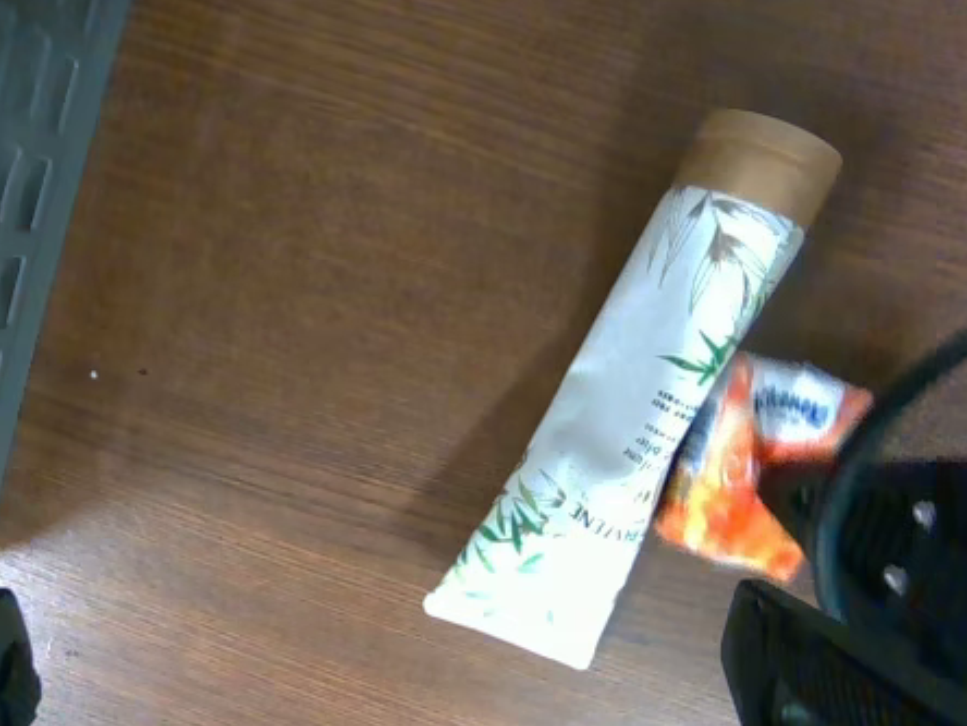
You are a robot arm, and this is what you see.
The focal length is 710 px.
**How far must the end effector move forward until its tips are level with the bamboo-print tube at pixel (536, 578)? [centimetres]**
13.2 centimetres

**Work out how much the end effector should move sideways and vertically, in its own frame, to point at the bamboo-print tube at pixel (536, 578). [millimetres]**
right by 59 millimetres and down by 112 millimetres

